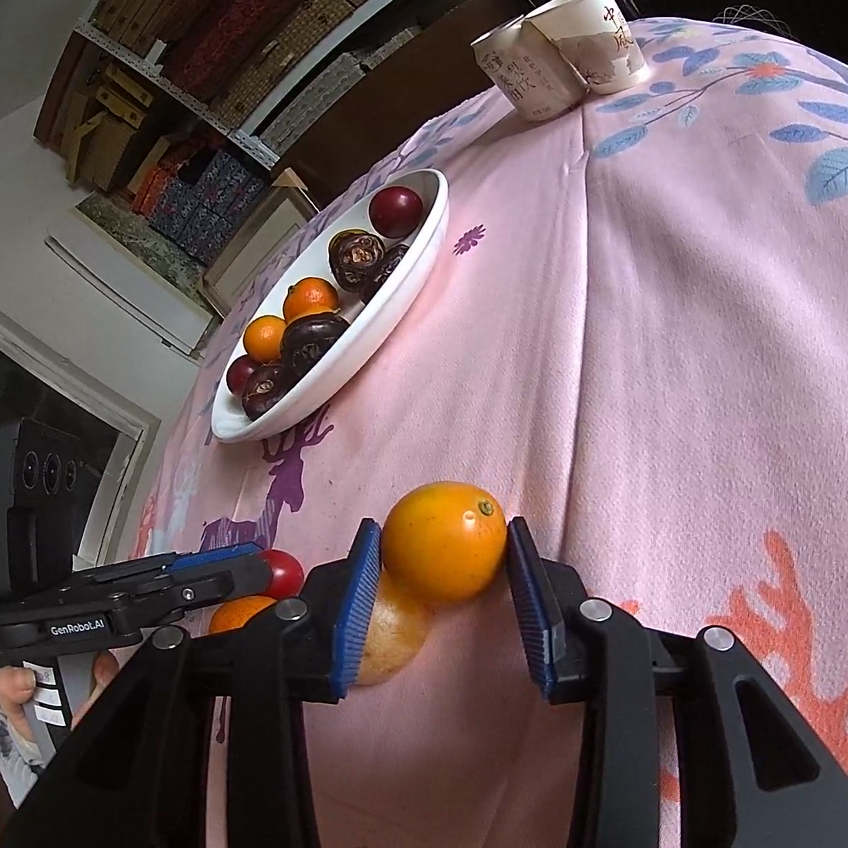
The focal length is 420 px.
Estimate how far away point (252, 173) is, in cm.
115.6
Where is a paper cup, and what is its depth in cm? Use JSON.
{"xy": [531, 73], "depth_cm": 23.7}
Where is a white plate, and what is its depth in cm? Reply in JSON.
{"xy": [371, 323], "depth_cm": 20.1}
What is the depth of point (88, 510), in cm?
118.9
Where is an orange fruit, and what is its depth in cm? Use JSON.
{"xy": [443, 537], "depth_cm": 10.7}
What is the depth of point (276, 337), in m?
0.283
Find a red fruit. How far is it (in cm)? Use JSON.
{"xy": [394, 206], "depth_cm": 27.5}
